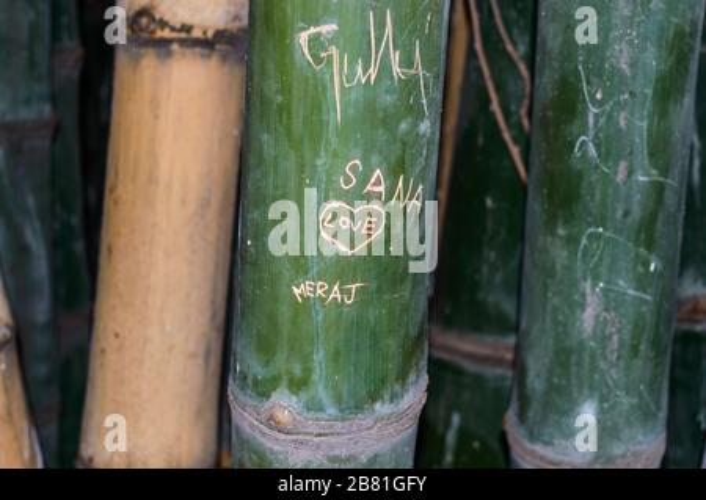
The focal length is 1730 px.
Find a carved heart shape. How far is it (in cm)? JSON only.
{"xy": [350, 224], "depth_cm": 99.7}
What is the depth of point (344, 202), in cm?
99.4
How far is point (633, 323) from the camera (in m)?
1.109
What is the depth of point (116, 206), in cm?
117.1
